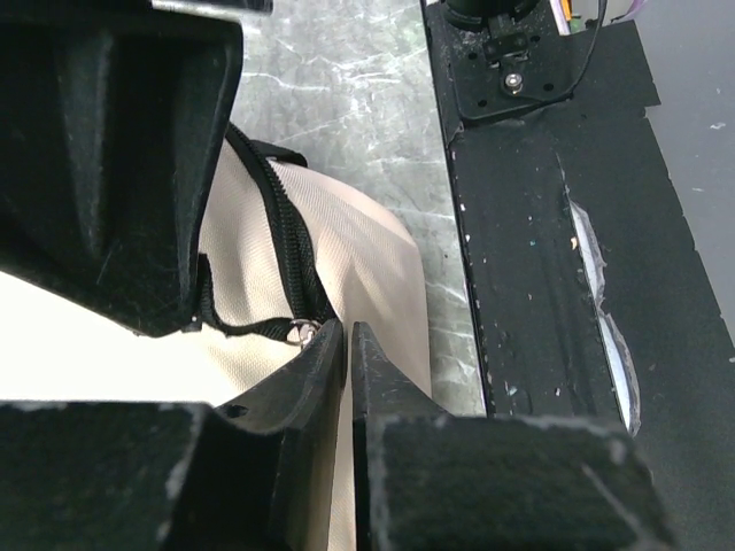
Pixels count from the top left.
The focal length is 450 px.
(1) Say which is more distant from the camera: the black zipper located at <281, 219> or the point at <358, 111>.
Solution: The point at <358, 111> sits farther back.
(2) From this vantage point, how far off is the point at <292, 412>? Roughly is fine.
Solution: Depth: 0.07 metres.
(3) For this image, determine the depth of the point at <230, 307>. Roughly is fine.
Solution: It's about 0.15 metres away.
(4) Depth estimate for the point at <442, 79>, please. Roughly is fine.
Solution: 0.31 metres or so.
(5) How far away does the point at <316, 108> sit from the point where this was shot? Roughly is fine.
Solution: 0.34 metres.
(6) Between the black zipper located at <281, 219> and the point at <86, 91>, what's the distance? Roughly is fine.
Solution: ~0.08 metres
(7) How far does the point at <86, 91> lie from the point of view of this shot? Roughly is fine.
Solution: Roughly 0.07 metres.
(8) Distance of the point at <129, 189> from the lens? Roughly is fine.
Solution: Looks like 0.09 metres.
